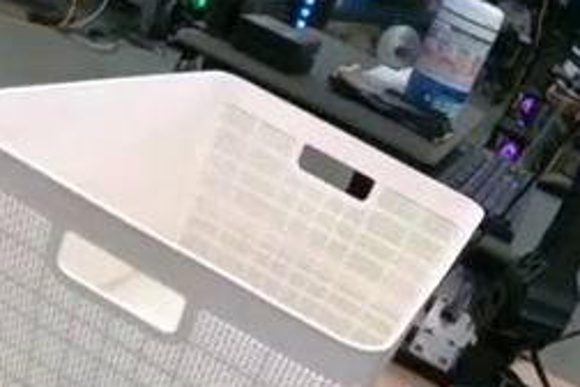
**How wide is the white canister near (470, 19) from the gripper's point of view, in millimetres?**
105 mm

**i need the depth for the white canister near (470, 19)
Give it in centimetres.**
121.9 cm

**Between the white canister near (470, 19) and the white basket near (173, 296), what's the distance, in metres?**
0.962 m

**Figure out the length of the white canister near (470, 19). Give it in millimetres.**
184 mm

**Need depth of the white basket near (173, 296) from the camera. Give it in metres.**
0.409 m

